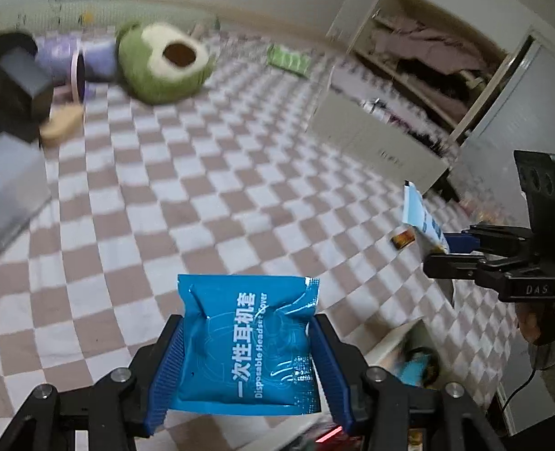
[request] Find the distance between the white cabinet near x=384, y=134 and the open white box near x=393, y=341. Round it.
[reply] 42 cm
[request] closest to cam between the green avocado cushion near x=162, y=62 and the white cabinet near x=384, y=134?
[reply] the green avocado cushion
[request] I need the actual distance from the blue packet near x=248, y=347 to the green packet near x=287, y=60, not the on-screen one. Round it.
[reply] 88 cm
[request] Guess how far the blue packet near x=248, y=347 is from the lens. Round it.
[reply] 10 cm
